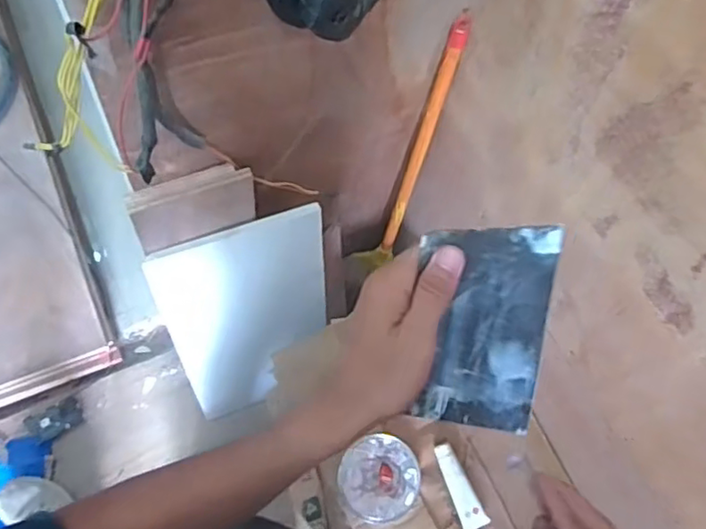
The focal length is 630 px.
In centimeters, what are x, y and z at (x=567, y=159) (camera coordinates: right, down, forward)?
(30.3, -14.8, 88.4)

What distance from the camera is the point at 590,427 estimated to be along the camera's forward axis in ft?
3.843

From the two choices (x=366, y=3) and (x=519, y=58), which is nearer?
(x=366, y=3)

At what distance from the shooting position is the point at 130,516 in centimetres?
38.7

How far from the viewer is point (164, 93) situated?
0.813 metres

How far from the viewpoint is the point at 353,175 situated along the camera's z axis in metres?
1.350

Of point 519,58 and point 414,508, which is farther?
point 414,508

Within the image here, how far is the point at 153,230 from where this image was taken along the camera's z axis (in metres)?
1.036

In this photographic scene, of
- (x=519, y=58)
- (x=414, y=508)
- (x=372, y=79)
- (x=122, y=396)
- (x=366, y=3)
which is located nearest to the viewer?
(x=366, y=3)

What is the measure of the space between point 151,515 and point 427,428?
0.899 meters

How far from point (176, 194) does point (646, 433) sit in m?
0.851

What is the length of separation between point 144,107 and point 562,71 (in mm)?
531

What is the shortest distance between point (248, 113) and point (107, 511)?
26.91 inches

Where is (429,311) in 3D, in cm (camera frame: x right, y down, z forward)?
(4.5, 2.8, 37.1)

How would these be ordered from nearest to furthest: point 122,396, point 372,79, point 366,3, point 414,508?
point 366,3 < point 372,79 < point 414,508 < point 122,396

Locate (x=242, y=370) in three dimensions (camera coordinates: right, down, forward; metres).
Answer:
(-0.230, 0.222, 1.303)

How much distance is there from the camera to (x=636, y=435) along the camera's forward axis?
3.418 ft

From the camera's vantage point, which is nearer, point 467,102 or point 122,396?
point 467,102

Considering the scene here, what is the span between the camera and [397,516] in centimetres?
116.0

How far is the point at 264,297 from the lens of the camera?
3.963ft

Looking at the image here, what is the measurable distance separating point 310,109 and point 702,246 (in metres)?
0.591

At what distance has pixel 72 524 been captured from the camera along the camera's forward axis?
389 millimetres

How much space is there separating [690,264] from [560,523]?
46.5cm
